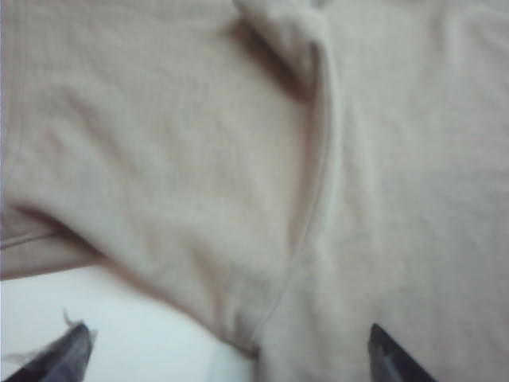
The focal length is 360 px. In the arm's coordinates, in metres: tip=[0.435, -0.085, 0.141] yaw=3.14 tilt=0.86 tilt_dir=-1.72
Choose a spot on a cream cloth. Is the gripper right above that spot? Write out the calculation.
Cream cloth: pixel (176, 159)
Spot straight below the gripper: (208, 326)
Gap right in the picture ≈ -0.025 m
Gap up in the picture ≈ 0.092 m
Picture right, in the arm's axes = (cos(yaw), sin(yaw)) = (cos(3.14), sin(3.14)) = (-1.000, 0.002)
Picture up, in the arm's axes = (-sin(yaw), cos(yaw)) = (-0.002, -1.000)
Move = gap right * picture right + gap up * picture up = -0.025 * (-1.000, 0.002) + 0.092 * (-0.002, -1.000) = (0.025, -0.092) m
Goal = tip + move = (0.435, -0.085) + (0.025, -0.092) = (0.460, -0.177) m
Distance to move = sqrt(0.025^2 + (-0.092)^2) = 0.095 m
Lined up (within 0.02 m)? 0.095 >= 0.02, so no
